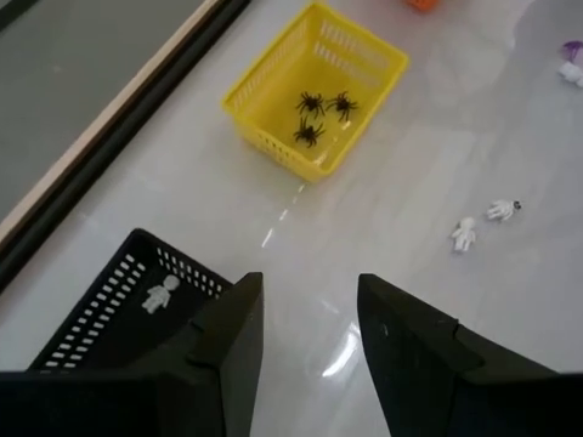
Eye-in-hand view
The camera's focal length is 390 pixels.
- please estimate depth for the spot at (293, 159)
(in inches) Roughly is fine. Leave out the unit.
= 13
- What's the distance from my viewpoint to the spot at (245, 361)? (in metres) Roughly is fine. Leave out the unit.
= 0.08
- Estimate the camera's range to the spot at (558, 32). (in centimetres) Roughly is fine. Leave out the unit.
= 48
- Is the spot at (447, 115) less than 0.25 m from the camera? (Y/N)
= N
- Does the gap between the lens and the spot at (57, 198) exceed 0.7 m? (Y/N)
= N
